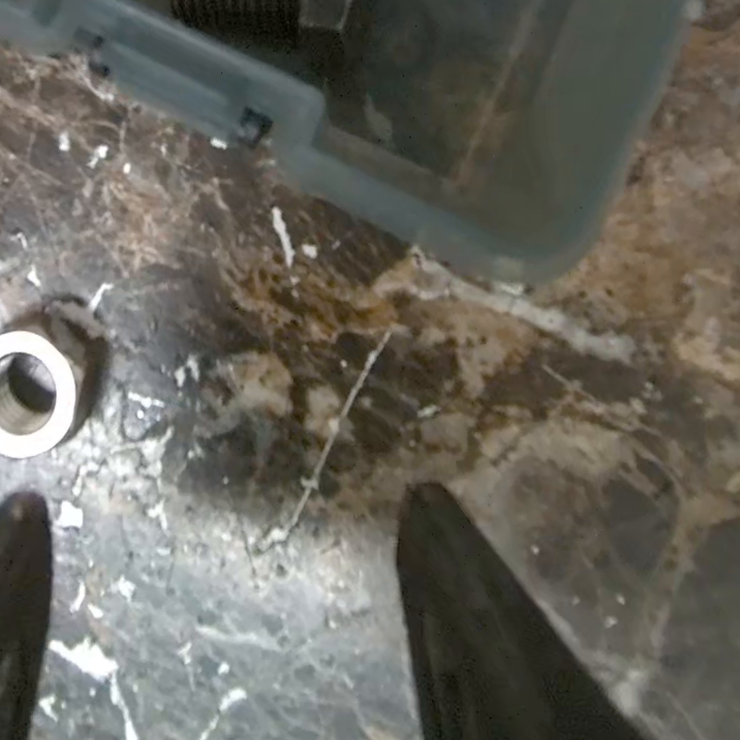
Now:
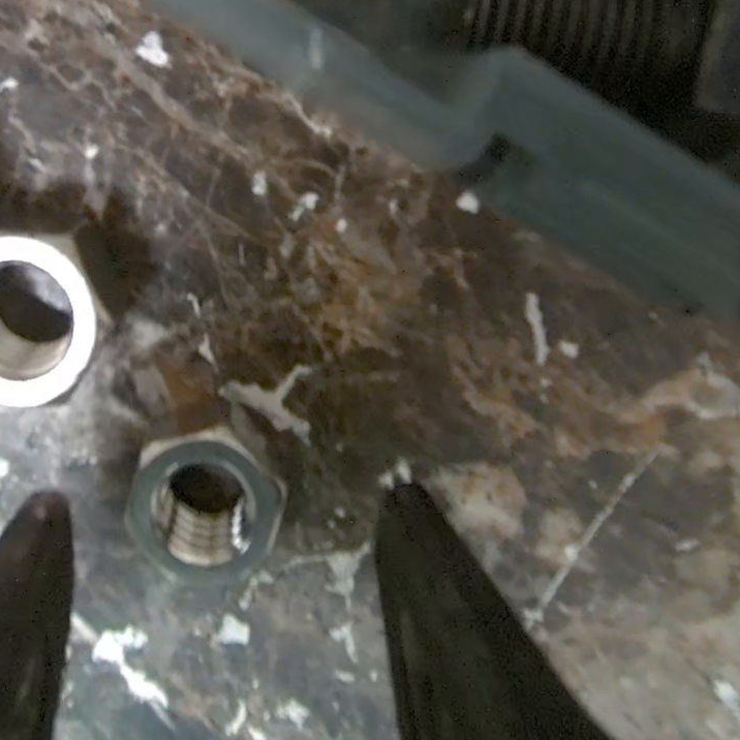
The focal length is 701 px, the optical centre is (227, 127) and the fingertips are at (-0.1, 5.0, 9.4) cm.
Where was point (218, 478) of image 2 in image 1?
[38, 372]
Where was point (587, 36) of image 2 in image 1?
out of view
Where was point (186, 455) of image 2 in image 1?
[5, 347]
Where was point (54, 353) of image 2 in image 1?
out of view
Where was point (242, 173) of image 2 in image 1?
[51, 135]
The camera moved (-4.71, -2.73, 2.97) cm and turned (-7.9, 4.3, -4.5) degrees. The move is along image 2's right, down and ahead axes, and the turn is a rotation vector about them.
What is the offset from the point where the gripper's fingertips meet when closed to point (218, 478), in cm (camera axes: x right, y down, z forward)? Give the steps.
Match in image 1: (38, 372)
Lens distortion: small
Corrected for the turn = (38, 372) rotated by (7.9, -4.3, 4.5) degrees = (-27, 255)
Parallax in x = -27 - 218 = -245 px
Pixels from centre = -27 - 227 = -254 px
Depth = (focal length · move right - pixels from centre · move ahead) / parallax = (701 · (-4.71) - (-254) · 2.97) / (-245) = (-3301.71 - (-754.38)) / (-245) = -2547.33 / (-245) = 10.4 cm
Right of the camera ≈ -0.1 cm
Down from the camera ≈ 4.9 cm
Offset = (right, down, depth) - fingertips = (-0.1, 4.9, 10.4) - (-0.1, 5.0, 9.4) = (0.0, -0.1, 1.0) cm
Between the fingers? maybe
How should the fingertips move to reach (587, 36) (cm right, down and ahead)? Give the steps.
Match in image 1: out of view, so can't triangulate
Estimated depth ≈ 8.5 cm
Right of the camera = (x - centre x) · depth / focal length = (587 - 227) · 8.5 / 701 = 4.4 cm
Down from the camera = (y - centre y) · depth / focal length = (36 - 127) · 8.5 / 701 = -1.1 cm
Offset = (right, down, depth) - fingertips = (4.4, -1.1, 8.5) - (-0.1, 5.0, 9.4) = (4.5, -6.1, -0.9) cm
Between the fingers? no
